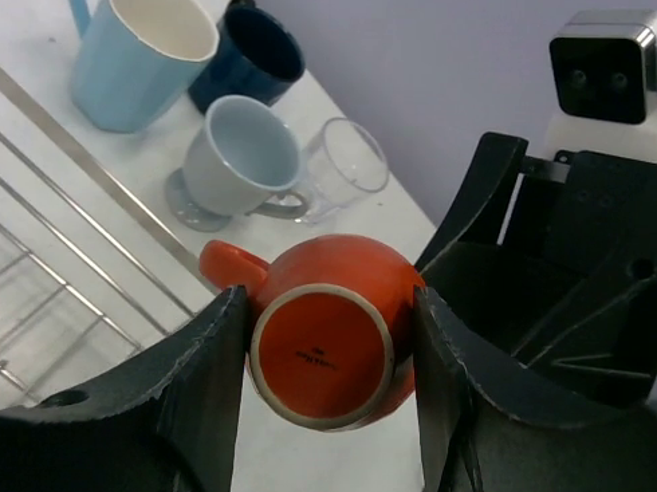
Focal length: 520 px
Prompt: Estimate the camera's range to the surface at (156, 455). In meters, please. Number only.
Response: 0.079

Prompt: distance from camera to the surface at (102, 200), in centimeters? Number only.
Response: 41.2

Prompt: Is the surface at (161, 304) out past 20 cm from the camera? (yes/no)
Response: yes

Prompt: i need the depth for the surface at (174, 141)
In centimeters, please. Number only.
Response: 48.6

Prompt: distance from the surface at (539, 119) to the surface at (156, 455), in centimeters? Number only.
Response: 64.8

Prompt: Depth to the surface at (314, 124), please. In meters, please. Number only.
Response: 0.640

